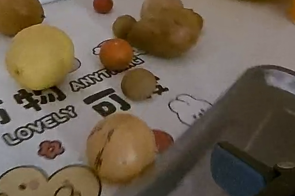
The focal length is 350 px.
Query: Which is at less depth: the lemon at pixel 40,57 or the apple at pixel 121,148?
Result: Should be the apple.
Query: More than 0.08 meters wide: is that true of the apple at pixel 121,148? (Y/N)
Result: N
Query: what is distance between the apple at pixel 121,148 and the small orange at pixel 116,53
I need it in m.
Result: Roughly 0.130 meters.
